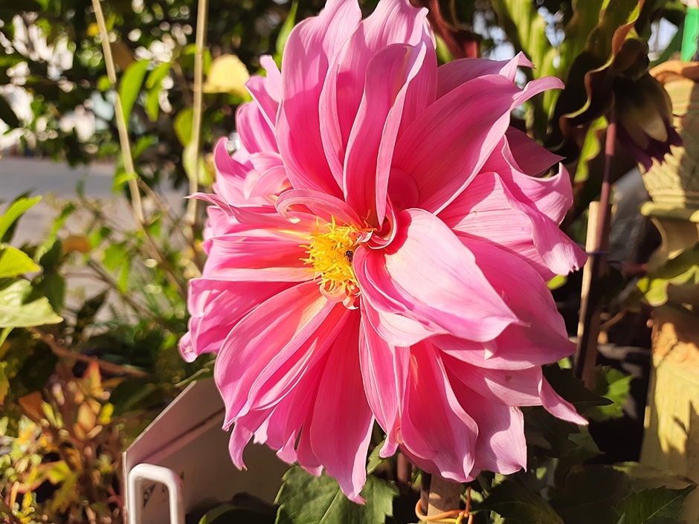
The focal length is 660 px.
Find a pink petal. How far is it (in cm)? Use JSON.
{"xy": [343, 415], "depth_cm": 25.4}
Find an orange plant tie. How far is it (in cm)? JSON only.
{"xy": [448, 514], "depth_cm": 26.4}
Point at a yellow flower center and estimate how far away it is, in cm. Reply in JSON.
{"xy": [333, 256], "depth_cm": 26.4}
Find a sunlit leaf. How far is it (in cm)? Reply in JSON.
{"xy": [332, 502], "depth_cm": 30.2}
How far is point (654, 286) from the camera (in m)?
0.324
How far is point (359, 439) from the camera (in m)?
0.250
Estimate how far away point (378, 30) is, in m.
0.238
